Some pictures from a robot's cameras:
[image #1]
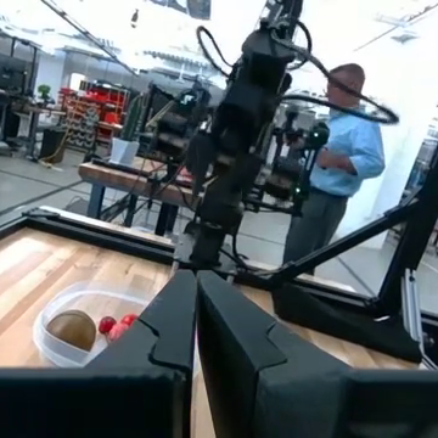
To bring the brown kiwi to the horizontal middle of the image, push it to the right.
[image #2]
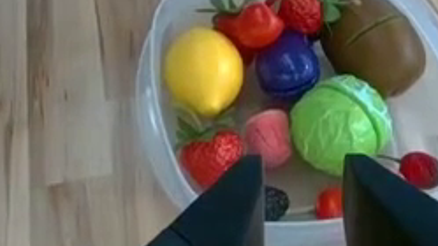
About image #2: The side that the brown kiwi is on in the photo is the right.
